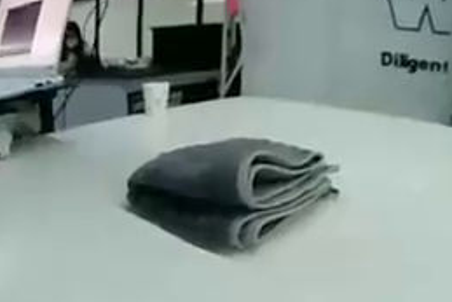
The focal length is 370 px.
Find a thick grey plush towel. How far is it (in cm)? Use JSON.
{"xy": [222, 194], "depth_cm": 32.5}
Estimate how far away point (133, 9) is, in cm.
424.0
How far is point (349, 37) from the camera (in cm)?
266.1
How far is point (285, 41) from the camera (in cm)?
283.4
